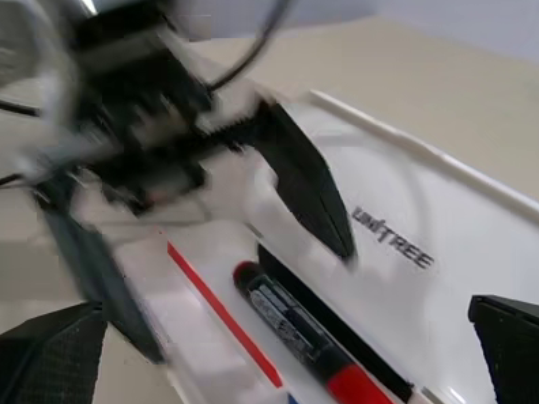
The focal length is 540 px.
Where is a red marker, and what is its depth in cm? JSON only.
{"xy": [301, 332], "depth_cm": 27.2}
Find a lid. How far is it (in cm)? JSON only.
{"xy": [443, 236], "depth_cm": 25.5}
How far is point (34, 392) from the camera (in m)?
0.069
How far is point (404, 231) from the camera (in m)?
0.271
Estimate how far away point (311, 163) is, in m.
0.212
